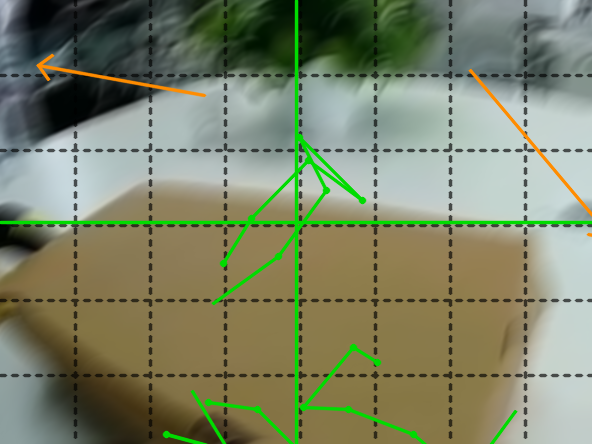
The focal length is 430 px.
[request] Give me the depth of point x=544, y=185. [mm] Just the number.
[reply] 441
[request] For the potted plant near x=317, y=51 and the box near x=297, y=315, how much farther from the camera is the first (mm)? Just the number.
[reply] 438
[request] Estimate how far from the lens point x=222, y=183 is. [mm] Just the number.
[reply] 569
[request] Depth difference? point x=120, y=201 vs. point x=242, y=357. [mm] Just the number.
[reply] 157
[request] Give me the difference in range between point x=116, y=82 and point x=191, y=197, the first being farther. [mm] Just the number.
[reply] 4792
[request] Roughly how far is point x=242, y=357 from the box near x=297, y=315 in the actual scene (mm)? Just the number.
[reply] 27
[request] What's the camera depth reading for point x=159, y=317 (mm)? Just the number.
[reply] 171
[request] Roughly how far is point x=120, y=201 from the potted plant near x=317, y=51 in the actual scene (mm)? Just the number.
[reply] 408
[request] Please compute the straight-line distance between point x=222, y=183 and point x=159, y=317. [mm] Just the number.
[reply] 411
